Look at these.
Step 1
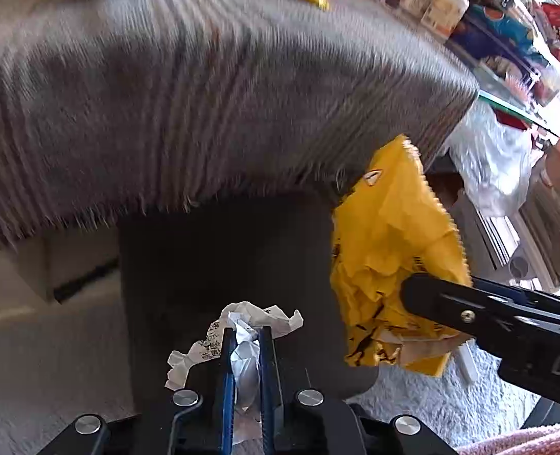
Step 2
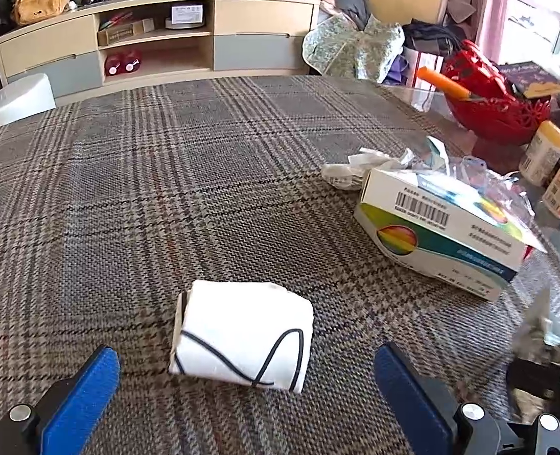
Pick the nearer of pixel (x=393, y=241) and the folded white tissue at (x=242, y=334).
The folded white tissue at (x=242, y=334).
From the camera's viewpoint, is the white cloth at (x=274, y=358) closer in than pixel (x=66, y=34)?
Yes.
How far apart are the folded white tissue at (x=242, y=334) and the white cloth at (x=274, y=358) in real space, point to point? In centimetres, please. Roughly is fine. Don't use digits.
Two centimetres.
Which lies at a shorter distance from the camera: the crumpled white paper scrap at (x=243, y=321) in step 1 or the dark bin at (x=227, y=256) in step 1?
The crumpled white paper scrap.
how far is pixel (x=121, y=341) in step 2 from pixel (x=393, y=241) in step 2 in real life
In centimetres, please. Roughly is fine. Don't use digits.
Seventeen centimetres.
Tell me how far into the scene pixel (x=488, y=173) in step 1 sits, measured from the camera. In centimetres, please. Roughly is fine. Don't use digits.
Thirty-eight centimetres.
